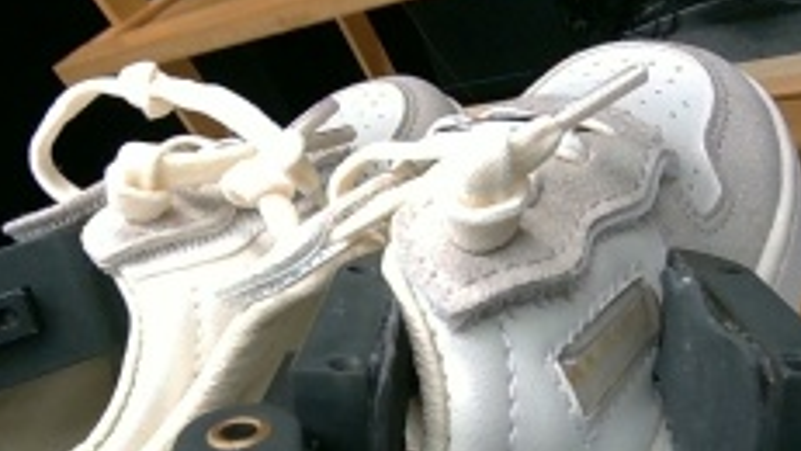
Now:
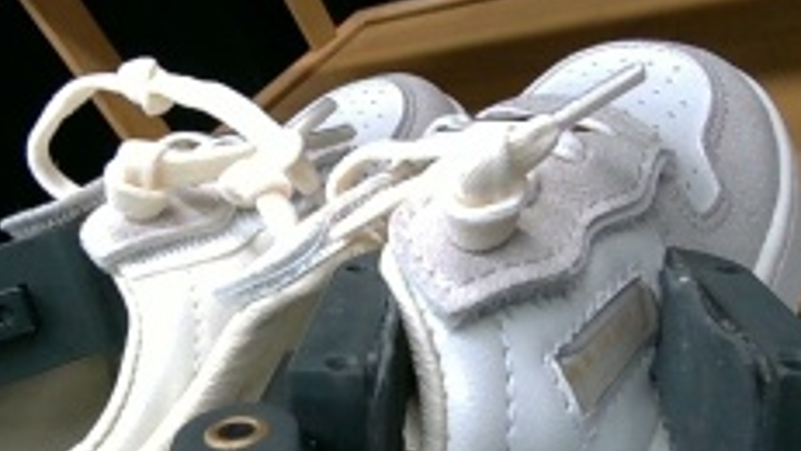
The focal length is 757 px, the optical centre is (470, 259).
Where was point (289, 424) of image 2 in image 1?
on the gripper
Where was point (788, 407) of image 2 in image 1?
on the gripper
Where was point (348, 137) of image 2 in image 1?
moved
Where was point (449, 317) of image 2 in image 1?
moved
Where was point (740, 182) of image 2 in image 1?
moved
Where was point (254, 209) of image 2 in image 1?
moved
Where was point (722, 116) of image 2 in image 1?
moved
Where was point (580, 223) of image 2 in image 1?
moved
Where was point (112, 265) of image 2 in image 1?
moved
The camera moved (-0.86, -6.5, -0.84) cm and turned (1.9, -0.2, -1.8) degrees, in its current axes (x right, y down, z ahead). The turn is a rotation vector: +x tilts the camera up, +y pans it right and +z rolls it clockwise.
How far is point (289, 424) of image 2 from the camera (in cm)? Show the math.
In image 1: it moves with the camera, so can't triangulate
Depth ≈ 7.0 cm
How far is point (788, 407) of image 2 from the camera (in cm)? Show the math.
In image 1: it moves with the camera, so can't triangulate
Depth ≈ 7.0 cm
